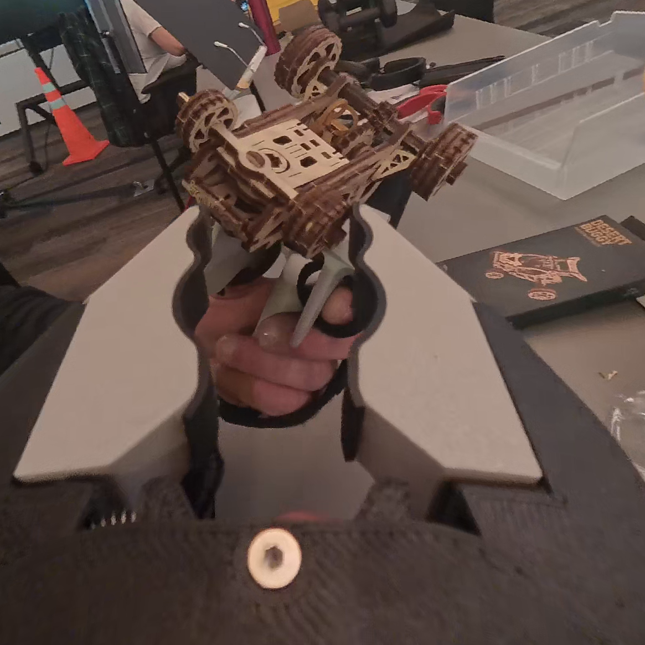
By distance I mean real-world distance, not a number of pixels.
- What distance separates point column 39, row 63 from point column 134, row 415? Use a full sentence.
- The vector from point column 39, row 63 to point column 134, row 415 has a length of 3947 millimetres.
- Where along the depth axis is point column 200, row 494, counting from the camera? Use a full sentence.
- The distance from the camera to point column 200, row 494 is 377 millimetres.
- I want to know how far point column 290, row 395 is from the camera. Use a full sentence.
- In camera coordinates, point column 290, row 395 has a depth of 250 millimetres.
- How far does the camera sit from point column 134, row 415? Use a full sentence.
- Point column 134, row 415 is at a depth of 70 millimetres.
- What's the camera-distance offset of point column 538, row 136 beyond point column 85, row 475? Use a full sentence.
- Taking point column 85, row 475 as the reference, point column 538, row 136 is farther away by 570 millimetres.
